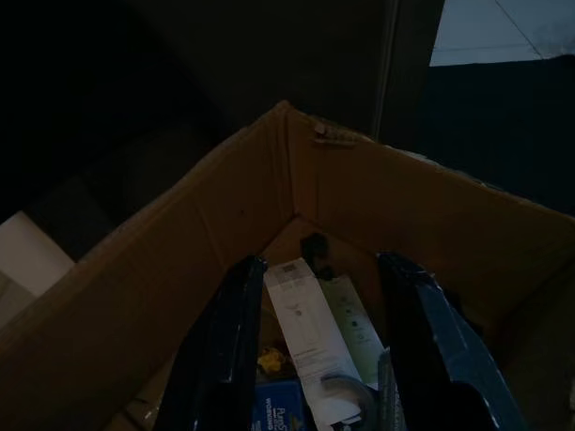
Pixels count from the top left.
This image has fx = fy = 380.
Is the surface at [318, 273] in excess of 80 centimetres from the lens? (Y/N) N
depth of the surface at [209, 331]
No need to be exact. roughly 7 centimetres
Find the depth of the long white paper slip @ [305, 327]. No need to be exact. roughly 38 centimetres
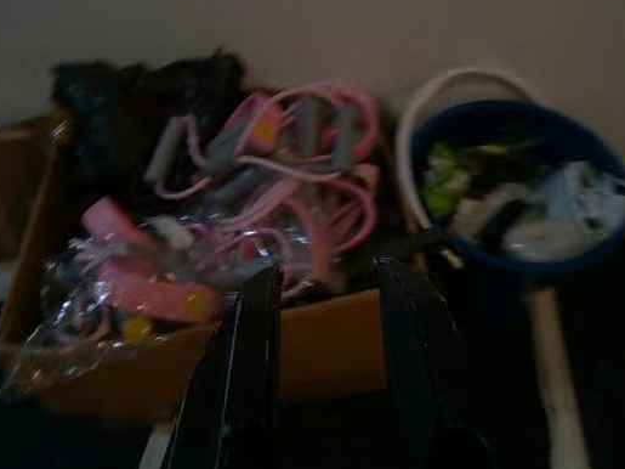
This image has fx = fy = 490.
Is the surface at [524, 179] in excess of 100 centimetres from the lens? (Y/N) N
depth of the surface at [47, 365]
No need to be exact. roughly 54 centimetres
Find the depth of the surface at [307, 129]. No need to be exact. roughly 66 centimetres
